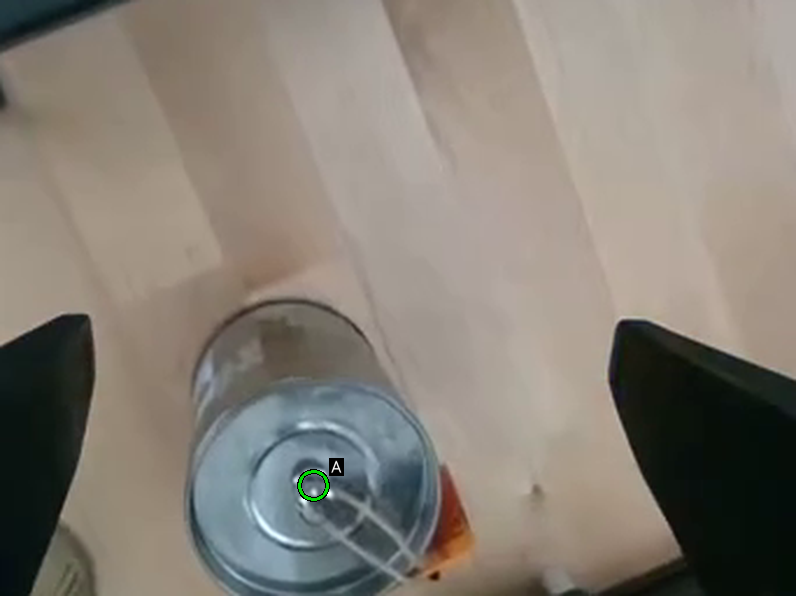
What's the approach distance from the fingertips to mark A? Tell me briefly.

Close to 8.4 cm.

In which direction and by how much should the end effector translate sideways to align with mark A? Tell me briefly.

0.5 cm to the left or so.

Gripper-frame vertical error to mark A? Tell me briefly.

Should be 9.1 cm down.

